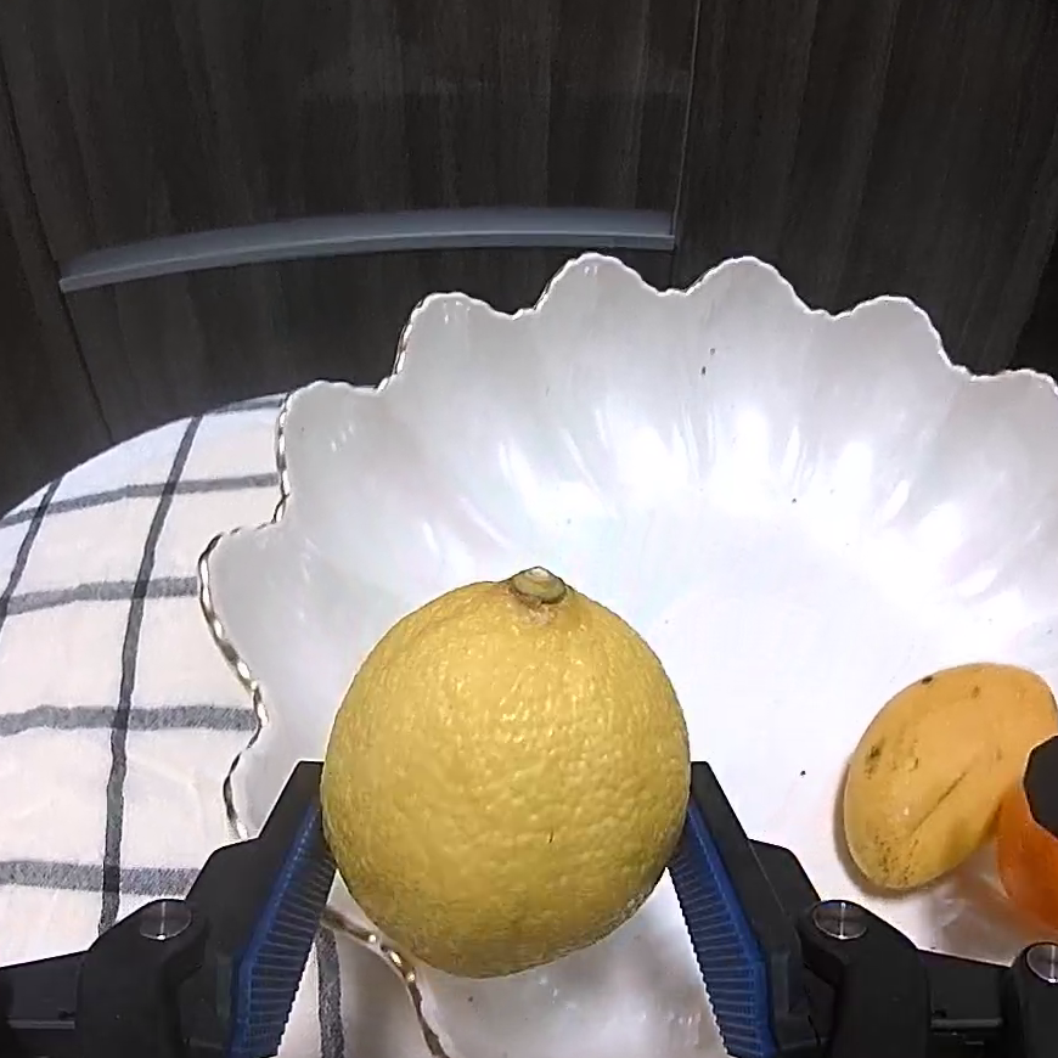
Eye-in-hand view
Prompt: Width across the yellow lemon at (506, 772), please.
Response: around 4.9 centimeters

Prompt: Tell me the distance from the viewpoint to the white scalloped bowl at (823, 515).
Response: around 25.8 centimeters

Prompt: whats closer to the camera the yellow lemon at (506, 772) or the yellow-brown oval fruit at (932, 767)
Response: the yellow lemon

